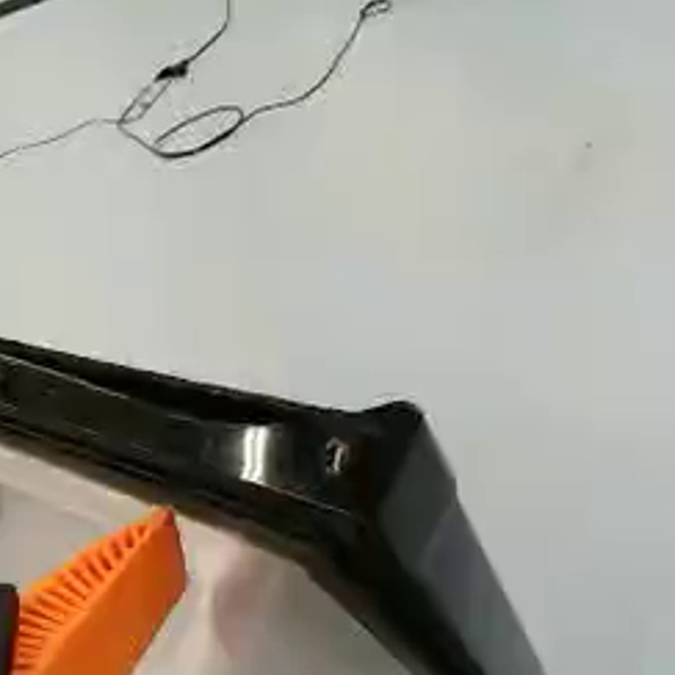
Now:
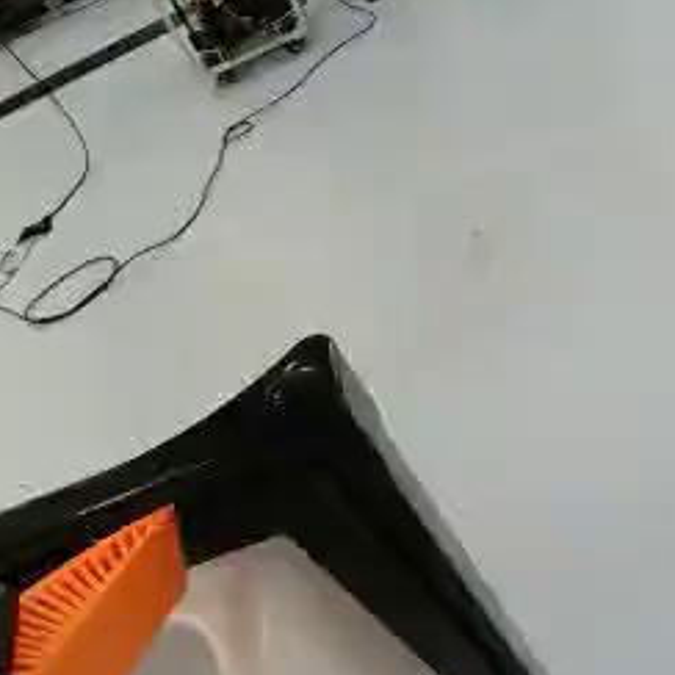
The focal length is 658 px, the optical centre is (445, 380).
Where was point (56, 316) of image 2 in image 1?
[182, 153]
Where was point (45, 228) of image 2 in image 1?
[181, 71]
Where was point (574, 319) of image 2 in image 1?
[665, 238]
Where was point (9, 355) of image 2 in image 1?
[132, 185]
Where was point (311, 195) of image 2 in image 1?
[436, 80]
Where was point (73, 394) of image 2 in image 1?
[188, 223]
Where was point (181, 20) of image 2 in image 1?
out of view
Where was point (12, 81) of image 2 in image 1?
out of view
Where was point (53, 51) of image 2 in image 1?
out of view
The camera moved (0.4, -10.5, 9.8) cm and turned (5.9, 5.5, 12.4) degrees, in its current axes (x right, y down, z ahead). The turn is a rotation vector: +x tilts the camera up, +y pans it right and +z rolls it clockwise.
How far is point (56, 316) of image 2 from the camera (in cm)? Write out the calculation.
In image 1: (182, 153)
Lens distortion: small
With the camera's turn undone = (182, 153) rotated by (-5.9, -5.5, -12.4) degrees = (77, 286)
Disparity in y = 286 - 316 = -30 px
Pixels from centre = 286 - 380 = -94 px
Depth = (focal length * move down - pixels from centre * move ahead) / disparity = (658 * (-10.5) - (-94) * 9.8) / (-30) = (-6909 - (-921.2)) / (-30) = -5987.8 / (-30) = 199.6 cm
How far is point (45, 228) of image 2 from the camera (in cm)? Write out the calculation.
In image 1: (181, 71)
Lens distortion: small
With the camera's turn undone = (181, 71) rotated by (-5.9, -5.5, -12.4) degrees = (62, 207)
Disparity in y = 207 - 228 = -21 px
Pixels from centre = 207 - 380 = -173 px
Depth = (focal length * move down - pixels from centre * move ahead) / disparity = (658 * (-10.5) - (-173) * 9.8) / (-21) = (-6909 - (-1695.4)) / (-21) = -5213.6 / (-21) = 248.3 cm
